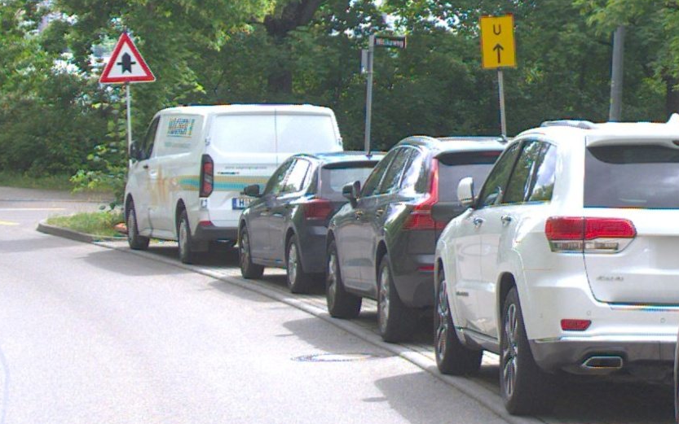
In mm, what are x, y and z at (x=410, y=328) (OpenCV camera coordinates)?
(568, 927, 22366)

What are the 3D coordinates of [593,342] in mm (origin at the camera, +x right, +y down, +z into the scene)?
(1414, 717, 15481)

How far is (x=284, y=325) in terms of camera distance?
25518mm

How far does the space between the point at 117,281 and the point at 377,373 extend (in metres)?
12.8

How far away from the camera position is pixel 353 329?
24659 mm

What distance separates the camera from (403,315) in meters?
22.3

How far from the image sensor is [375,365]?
21.0 m

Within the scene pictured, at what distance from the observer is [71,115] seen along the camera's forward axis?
2350 inches

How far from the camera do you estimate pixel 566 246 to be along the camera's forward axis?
1576 cm

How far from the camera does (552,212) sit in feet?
53.9

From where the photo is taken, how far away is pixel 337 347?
75.0 ft

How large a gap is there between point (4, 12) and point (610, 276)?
45895mm

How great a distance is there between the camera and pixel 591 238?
15709mm

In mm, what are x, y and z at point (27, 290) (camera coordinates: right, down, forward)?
(-3546, 884, 31758)
